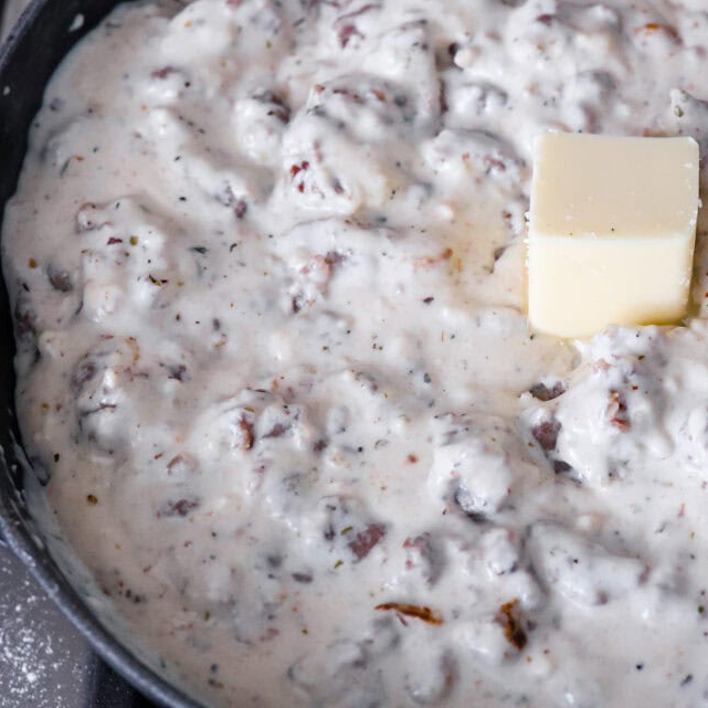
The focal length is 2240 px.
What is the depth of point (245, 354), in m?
0.437
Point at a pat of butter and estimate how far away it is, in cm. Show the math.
Location: (611, 232)
Opposite edges: (577, 336), (640, 139)
Span in the image = sqrt((640 - 577)^2 + (336 - 139)^2) = 207 px
Real span ≈ 3.9 cm
Depth = focal length * real span / span in the image = 2240 * 3.9 / 207 = 42.2 cm
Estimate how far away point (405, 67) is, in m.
0.459
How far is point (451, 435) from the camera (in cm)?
42.2
